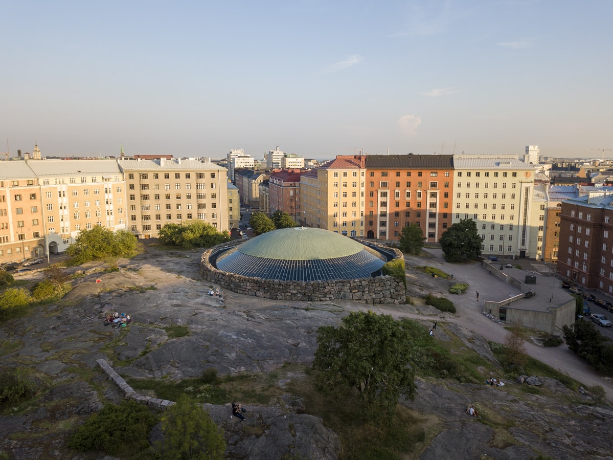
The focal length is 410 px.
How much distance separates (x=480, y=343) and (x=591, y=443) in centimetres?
1970

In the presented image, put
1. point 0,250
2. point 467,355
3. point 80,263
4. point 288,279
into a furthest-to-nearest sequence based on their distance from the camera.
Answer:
point 0,250 → point 80,263 → point 288,279 → point 467,355

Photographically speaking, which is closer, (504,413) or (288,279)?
(504,413)

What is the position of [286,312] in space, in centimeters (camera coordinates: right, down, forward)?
(-217, 879, 4324)

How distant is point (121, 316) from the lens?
4020cm

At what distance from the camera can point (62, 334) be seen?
122ft

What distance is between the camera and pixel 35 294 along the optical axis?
151 feet

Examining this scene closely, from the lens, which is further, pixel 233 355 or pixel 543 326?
pixel 543 326

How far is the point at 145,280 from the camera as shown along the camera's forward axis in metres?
54.9

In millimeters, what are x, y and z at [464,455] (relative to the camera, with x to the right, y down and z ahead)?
(8409, 12013, 21621)

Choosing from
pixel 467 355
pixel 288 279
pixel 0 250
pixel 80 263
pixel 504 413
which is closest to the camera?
pixel 504 413

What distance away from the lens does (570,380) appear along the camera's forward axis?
128ft

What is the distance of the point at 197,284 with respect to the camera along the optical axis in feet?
178

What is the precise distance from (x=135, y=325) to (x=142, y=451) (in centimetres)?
2066

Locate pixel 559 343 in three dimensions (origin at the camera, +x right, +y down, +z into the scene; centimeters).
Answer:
(3118, 1404, 5016)

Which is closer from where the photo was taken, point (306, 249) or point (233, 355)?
point (233, 355)

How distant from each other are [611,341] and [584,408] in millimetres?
28370

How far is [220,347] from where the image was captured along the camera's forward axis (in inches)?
1295

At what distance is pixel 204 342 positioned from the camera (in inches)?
1325

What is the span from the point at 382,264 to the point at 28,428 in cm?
4664

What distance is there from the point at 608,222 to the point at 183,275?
250 feet

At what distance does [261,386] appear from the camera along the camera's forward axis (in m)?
27.4

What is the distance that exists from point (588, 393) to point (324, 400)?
89.5ft
